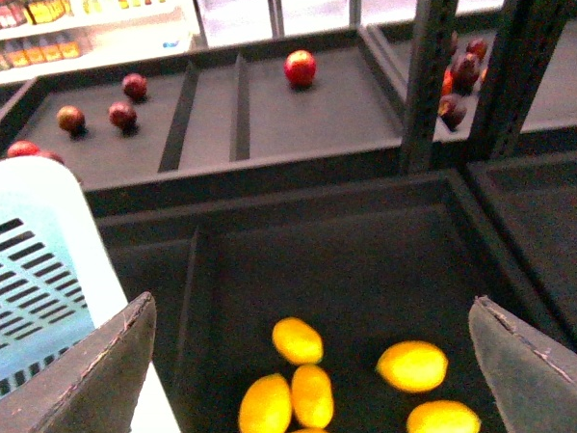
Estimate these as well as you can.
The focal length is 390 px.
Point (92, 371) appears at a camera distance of 2.7 inches.
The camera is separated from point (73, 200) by 8.9 inches.
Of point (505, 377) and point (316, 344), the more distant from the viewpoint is point (316, 344).
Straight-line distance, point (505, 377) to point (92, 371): 3.3 inches.
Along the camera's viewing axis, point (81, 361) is 2.8 inches out.
